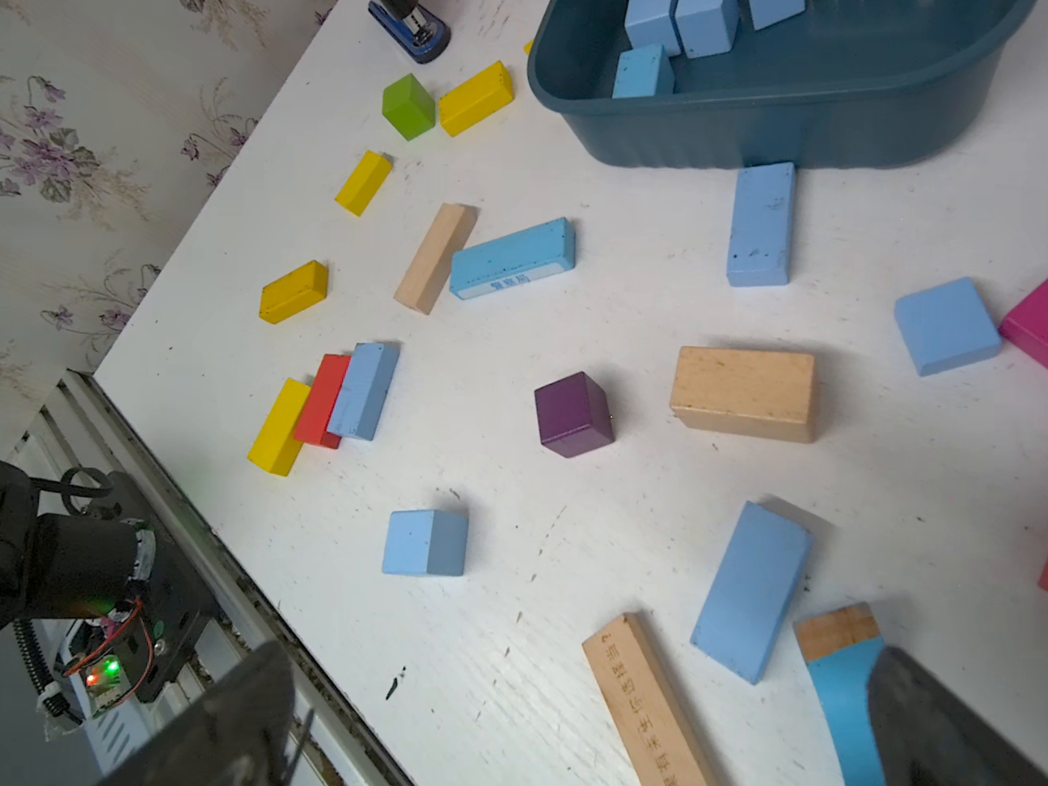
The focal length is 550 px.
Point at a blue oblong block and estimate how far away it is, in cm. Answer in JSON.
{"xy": [534, 254], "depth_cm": 34.0}
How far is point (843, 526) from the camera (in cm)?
23.0
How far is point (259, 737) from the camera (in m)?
0.08
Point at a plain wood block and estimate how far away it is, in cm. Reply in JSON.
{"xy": [679, 783], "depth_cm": 21.0}
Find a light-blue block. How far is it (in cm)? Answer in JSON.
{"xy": [738, 618], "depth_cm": 22.1}
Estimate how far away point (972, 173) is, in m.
0.26
